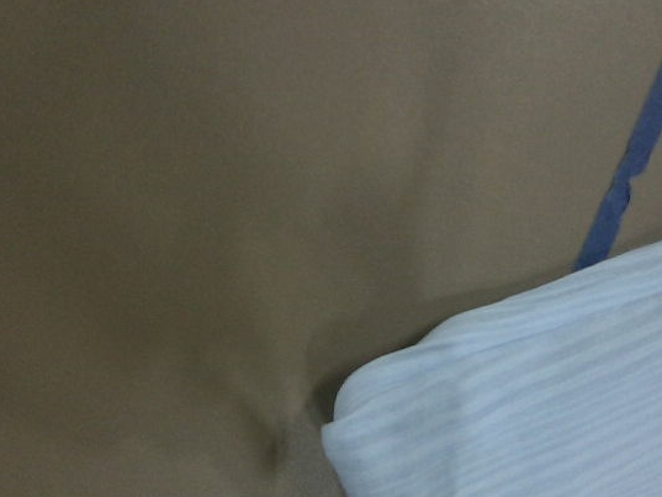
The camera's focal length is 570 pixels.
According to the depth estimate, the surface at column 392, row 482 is 15.8 cm from the camera.
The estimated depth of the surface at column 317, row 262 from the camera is 16.4 cm.
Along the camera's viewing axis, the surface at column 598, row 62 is 17.3 cm out.
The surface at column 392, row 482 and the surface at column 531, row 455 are 5.0 cm apart.
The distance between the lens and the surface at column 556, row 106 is 17.2 cm.
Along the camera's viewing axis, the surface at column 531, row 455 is 17.8 cm out.
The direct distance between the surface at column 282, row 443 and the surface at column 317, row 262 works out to 5.3 cm.
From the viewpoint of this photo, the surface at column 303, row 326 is 16.5 cm away.
